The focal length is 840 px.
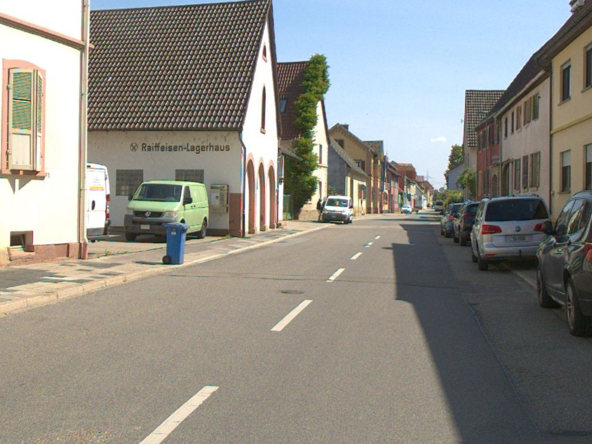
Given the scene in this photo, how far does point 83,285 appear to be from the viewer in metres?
13.7

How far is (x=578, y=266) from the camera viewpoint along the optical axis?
994 centimetres

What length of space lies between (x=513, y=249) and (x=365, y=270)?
3378mm

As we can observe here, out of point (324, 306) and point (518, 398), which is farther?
point (324, 306)

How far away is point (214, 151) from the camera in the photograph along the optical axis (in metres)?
32.6

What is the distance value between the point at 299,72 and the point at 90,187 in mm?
41766

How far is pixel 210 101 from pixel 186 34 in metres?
5.54

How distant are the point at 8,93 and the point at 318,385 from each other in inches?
433

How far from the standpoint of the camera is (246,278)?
16.4m

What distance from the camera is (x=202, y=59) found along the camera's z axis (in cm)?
3534

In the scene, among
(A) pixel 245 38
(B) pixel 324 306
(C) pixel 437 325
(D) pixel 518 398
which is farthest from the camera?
(A) pixel 245 38

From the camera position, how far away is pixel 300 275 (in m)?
17.1

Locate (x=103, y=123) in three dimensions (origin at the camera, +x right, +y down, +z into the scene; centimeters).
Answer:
(-771, -376, 3329)

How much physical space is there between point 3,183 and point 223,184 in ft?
56.1

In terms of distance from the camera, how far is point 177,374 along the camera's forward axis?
7388 mm

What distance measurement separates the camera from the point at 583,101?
2707 centimetres

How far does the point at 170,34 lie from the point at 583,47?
1813 cm

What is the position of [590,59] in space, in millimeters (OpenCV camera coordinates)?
(9296, -4912, 26966)

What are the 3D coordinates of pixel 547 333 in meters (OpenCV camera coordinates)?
(3.08, 1.30, 10.54)

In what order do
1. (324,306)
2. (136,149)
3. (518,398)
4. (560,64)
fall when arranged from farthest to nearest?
(136,149) → (560,64) → (324,306) → (518,398)

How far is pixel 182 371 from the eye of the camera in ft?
24.3

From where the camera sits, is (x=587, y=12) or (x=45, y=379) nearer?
(x=45, y=379)

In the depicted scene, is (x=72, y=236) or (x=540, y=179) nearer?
(x=72, y=236)
